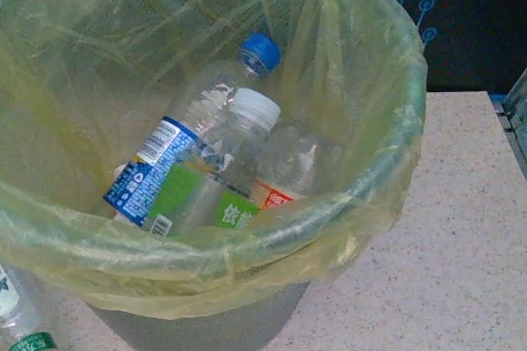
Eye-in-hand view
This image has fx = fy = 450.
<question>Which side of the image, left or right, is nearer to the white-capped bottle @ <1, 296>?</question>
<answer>Left.</answer>
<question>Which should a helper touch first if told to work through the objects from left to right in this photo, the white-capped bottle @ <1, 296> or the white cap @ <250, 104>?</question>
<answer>The white-capped bottle.</answer>
